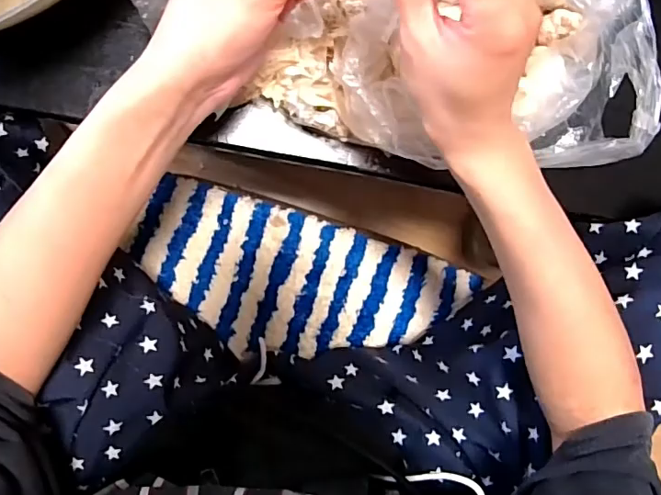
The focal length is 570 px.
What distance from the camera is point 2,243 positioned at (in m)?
0.245

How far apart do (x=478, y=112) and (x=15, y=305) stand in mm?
238

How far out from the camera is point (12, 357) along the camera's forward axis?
259 mm

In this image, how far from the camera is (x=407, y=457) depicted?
16.50 inches

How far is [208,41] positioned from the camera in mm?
224

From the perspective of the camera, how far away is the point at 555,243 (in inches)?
11.13

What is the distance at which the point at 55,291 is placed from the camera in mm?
259

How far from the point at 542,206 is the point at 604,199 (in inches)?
6.50

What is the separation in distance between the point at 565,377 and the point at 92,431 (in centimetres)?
31.1

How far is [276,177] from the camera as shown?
0.781 meters

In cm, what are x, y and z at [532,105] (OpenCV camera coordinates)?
(12.8, -9.2, 33.6)

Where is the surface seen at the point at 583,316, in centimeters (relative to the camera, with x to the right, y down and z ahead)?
(14.1, 3.6, 29.1)

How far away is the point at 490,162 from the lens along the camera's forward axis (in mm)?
261

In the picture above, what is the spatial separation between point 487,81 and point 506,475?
0.295 meters

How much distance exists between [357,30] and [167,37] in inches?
4.58

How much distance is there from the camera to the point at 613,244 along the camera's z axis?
1.303 ft

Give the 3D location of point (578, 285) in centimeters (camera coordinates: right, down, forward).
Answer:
(13.7, 1.9, 28.9)
